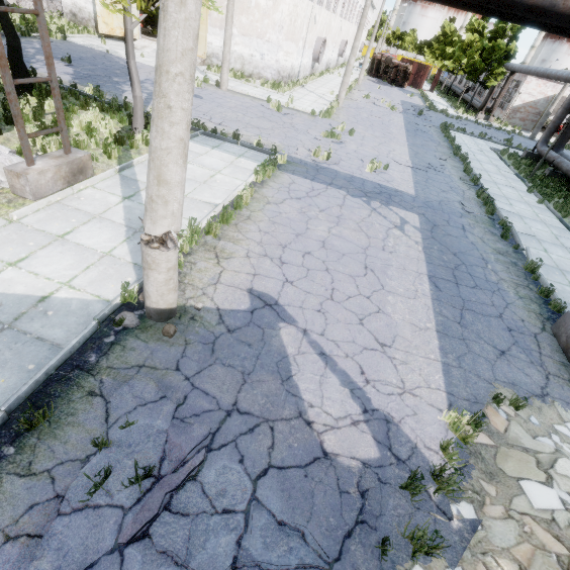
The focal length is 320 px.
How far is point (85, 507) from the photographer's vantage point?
3325mm

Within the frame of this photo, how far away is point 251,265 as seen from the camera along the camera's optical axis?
22.5 ft

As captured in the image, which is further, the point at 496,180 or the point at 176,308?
the point at 496,180

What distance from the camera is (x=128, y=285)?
5.17 m

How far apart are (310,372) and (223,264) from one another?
115 inches

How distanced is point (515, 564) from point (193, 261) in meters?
6.25

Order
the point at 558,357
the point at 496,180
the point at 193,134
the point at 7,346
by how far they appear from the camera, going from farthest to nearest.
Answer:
the point at 496,180 > the point at 193,134 > the point at 558,357 > the point at 7,346

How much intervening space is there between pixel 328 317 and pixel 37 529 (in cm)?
467

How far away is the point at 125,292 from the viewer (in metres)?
5.37

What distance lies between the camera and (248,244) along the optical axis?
24.4ft

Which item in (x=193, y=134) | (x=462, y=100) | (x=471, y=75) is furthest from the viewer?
(x=462, y=100)

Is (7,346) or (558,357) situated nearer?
(7,346)

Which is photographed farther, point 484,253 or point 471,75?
point 471,75

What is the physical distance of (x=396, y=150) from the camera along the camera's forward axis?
16.9 meters

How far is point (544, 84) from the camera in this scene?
3326cm

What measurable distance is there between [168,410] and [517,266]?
33.3ft

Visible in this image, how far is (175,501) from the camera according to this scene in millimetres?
3554

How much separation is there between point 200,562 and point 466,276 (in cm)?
814

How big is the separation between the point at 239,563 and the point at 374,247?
7055mm

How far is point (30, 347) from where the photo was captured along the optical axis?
4488 millimetres

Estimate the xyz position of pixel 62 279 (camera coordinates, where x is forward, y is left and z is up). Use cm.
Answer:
(549, 377, 11)

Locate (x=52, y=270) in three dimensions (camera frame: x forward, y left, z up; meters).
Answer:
(5.59, 4.01, 0.26)

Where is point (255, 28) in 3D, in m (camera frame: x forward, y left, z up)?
(22.00, 2.10, 18.04)
